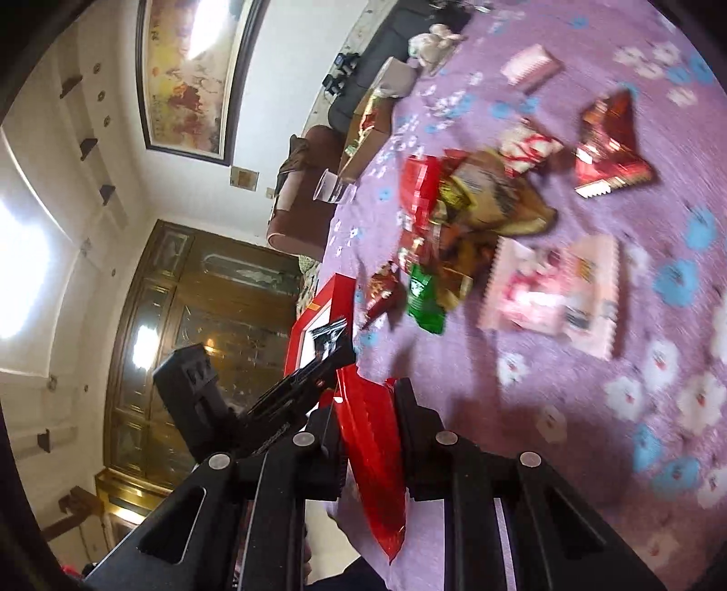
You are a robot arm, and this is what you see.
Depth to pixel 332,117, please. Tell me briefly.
Maybe 144 centimetres.
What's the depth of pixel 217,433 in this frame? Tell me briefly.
That's 17 centimetres.
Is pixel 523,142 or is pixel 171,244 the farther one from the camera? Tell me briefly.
It's pixel 171,244.
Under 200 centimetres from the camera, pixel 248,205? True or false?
False.
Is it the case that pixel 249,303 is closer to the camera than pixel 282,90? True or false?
False.
